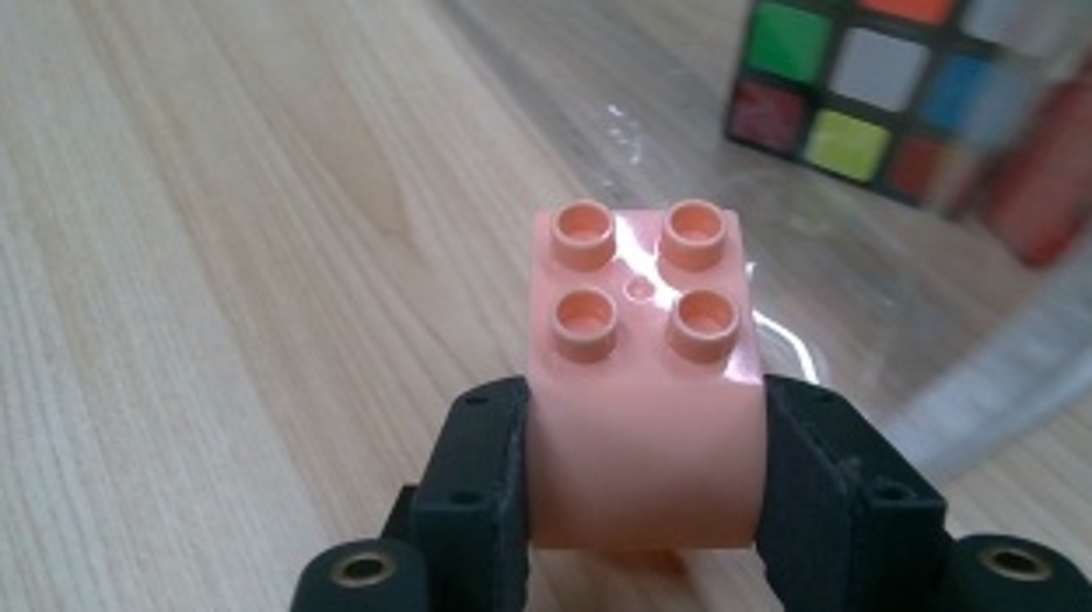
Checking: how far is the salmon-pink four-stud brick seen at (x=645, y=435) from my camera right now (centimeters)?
~8.5 cm
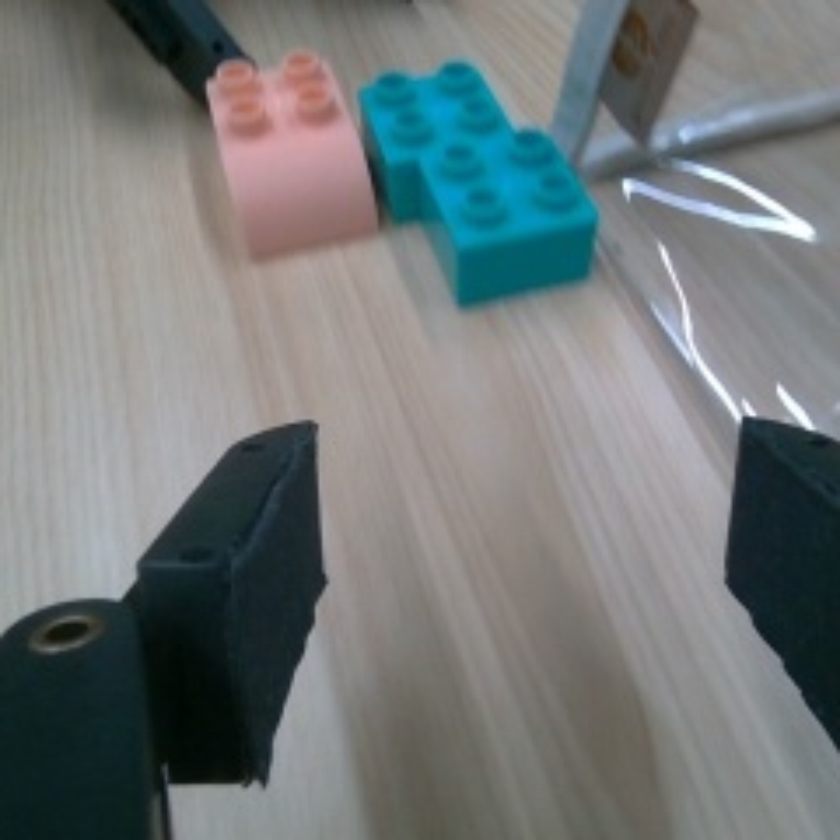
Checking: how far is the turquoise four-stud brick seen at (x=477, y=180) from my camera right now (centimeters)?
~16.5 cm
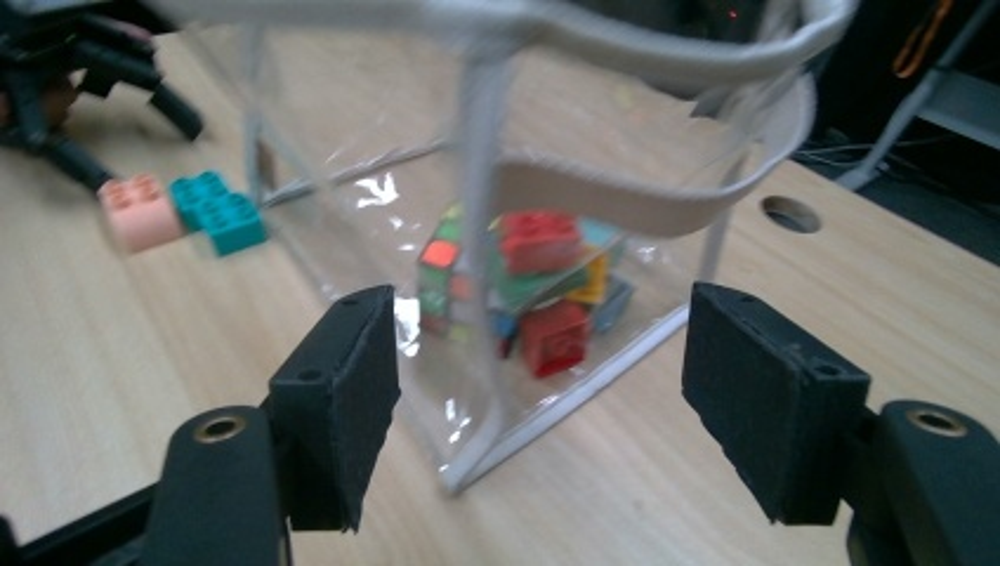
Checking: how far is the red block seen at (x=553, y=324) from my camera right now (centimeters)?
~26.7 cm
